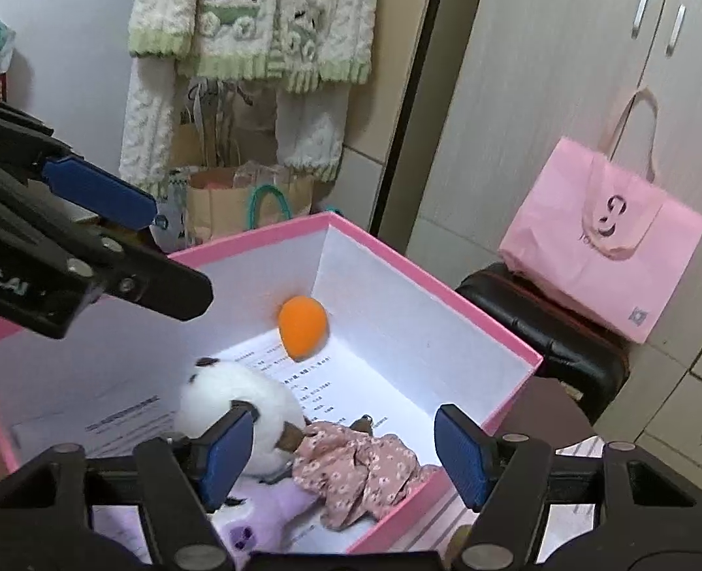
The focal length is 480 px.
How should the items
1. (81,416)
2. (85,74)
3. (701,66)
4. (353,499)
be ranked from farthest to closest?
(85,74)
(701,66)
(81,416)
(353,499)

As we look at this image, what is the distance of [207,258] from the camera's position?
31.9 cm

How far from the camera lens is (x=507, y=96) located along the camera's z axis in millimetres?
887

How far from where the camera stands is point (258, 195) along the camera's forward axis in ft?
3.709

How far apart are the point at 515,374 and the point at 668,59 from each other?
749 mm

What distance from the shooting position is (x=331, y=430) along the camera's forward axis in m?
0.277

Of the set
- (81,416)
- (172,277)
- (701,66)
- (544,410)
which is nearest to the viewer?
(172,277)

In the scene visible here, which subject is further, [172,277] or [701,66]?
[701,66]

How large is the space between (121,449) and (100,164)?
1.441 meters

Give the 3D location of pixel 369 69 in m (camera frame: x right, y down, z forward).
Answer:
(0.044, -0.500, 1.054)

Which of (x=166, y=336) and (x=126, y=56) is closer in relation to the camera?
(x=166, y=336)

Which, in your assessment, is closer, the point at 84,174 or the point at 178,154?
the point at 84,174

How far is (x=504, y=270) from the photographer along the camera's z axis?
0.934 meters

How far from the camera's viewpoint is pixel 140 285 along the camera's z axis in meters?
0.139

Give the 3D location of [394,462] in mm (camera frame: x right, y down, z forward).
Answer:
(26, 102, 270)

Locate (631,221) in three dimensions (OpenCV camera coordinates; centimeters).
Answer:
(48.2, -11.6, 73.8)

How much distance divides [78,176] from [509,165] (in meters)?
0.899

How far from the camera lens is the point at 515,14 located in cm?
81.1

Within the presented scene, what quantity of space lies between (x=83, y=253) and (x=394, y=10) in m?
1.161

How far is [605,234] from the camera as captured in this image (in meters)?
0.760

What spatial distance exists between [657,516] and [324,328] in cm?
36.0

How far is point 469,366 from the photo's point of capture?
34.0cm

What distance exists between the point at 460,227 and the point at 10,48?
1254 mm
